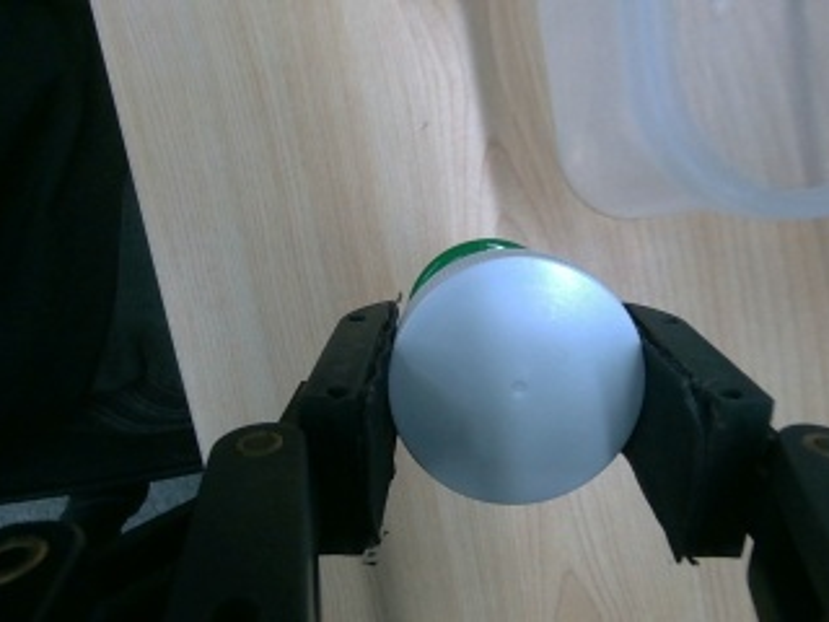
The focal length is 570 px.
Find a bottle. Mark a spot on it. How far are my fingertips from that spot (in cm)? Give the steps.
Where the fingertips would meet: pixel (502, 343), depth ≈ 11.2 cm
Bottle: pixel (519, 377), depth ≈ 8.5 cm
Ahead = object depth - fingertip depth = 8.5 - 11.2 = -2.7 cm
Right of the fingertips ≈ 0.1 cm
Down from the fingertips ≈ 0.4 cm
Distance = √(ahead² + right² + down²) = √((-2.7)² + 0.1² + 0.4²) = 2.7 cm
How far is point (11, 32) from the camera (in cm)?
23.5
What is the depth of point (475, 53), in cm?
20.9
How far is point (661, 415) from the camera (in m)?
0.083
